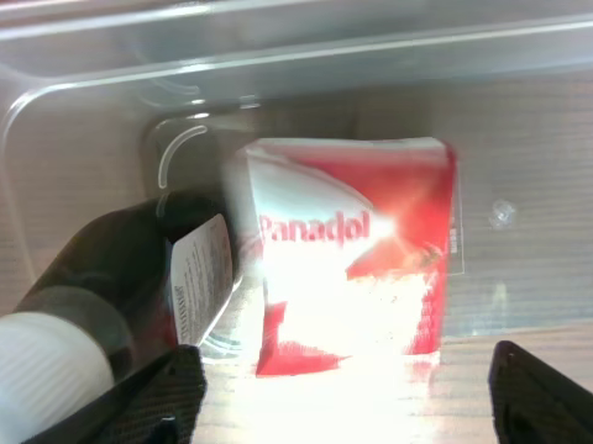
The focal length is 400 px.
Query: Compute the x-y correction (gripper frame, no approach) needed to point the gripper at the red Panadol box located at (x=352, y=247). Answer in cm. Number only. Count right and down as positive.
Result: [1, -1]
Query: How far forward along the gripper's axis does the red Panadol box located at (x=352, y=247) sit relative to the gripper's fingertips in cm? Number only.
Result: 4
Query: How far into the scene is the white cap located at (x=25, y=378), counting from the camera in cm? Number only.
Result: 7
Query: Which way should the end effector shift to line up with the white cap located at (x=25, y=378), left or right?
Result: left
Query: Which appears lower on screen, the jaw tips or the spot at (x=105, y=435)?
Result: the spot at (x=105, y=435)
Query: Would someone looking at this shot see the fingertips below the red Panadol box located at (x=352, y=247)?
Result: yes
